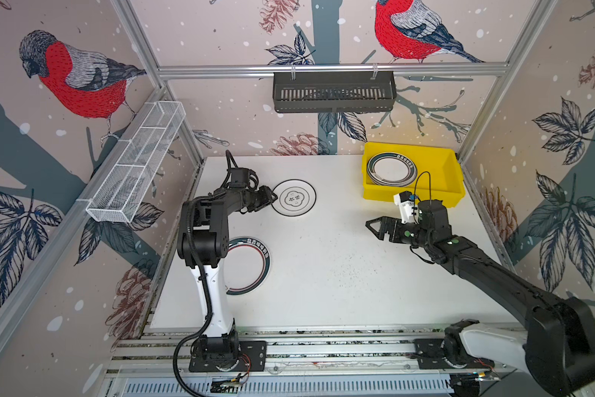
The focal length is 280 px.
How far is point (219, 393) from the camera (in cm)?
71.8
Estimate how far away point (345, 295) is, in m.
0.858
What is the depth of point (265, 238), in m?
1.001
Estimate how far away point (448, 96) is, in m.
1.079
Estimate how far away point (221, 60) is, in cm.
94.8
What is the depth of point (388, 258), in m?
0.937
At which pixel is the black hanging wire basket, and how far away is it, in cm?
(303, 93), 110.4 cm
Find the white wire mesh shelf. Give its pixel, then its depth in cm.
(117, 199), 71.2 cm
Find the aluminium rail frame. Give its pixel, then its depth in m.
(369, 351), 0.765 m
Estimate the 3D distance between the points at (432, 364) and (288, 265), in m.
0.484
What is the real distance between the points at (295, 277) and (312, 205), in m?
0.282
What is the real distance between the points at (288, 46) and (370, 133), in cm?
50.3
